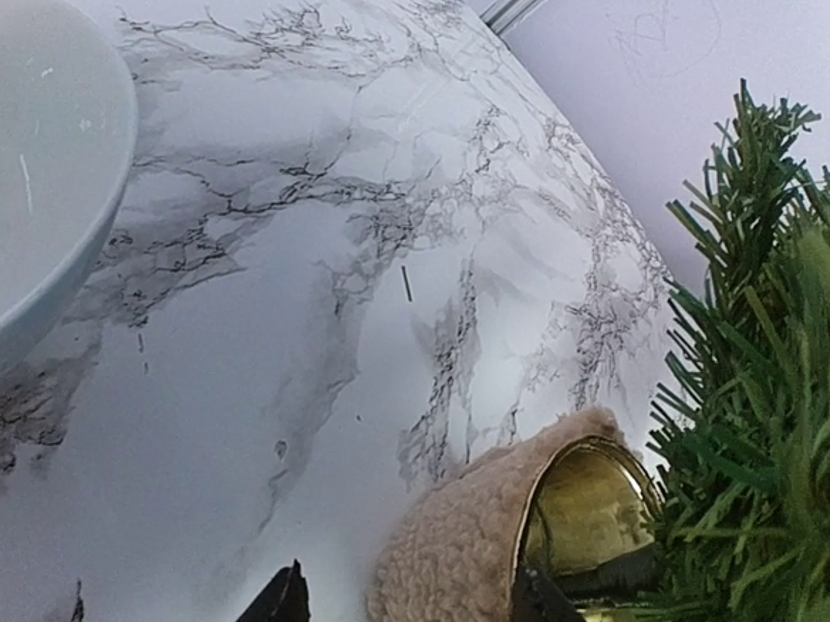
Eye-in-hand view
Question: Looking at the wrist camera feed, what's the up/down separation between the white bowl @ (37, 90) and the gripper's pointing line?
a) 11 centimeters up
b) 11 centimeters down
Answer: a

